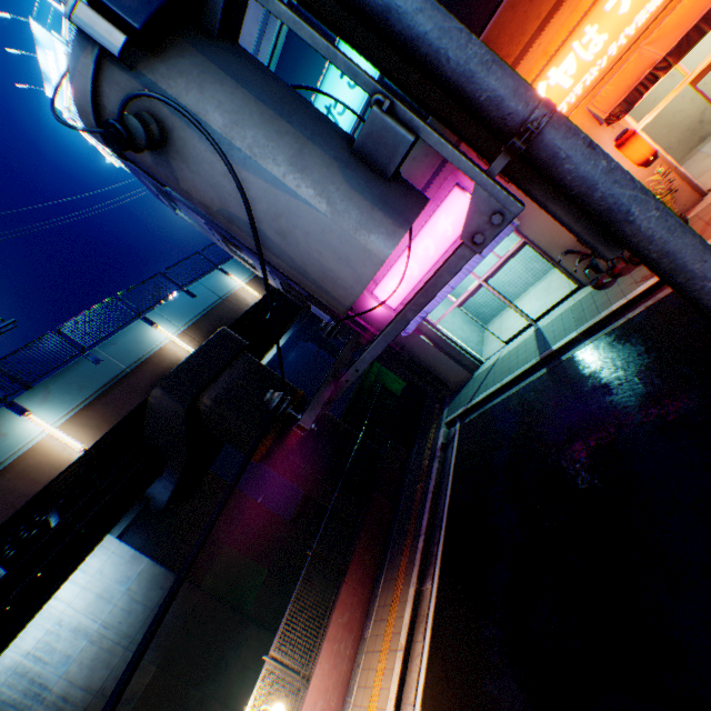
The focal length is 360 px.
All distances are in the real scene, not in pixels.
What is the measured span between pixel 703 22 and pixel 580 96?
2.10 m

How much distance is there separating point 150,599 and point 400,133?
21.3m

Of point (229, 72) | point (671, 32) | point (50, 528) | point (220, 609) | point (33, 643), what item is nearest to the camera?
point (229, 72)

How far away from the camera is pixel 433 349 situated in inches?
539

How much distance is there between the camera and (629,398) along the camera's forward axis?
7.34 meters

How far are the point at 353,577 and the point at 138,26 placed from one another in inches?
467

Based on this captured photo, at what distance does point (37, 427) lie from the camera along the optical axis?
10.5m

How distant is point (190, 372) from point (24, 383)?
459 centimetres

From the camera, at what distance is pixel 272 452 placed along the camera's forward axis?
13.3 m

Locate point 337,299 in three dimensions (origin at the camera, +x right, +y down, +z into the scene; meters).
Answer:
(-0.10, -0.29, 1.85)

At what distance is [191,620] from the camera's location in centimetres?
1653

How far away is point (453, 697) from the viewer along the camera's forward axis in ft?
21.4

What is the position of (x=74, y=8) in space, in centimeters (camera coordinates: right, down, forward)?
(-110, -136, 140)

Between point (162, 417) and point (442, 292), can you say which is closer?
point (442, 292)

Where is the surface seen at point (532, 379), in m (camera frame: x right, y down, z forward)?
(5.32, 0.72, 10.66)

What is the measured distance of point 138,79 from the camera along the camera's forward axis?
5.01ft

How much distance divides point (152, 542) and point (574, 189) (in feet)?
78.6

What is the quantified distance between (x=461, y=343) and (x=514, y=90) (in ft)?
42.1

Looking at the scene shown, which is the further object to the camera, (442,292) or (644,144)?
(442,292)

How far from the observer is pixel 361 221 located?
1.63 m

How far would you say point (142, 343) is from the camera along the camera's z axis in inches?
538

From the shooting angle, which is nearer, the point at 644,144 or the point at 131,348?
the point at 644,144

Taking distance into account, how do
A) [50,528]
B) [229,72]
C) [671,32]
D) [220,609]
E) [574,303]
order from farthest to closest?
[220,609], [50,528], [574,303], [671,32], [229,72]
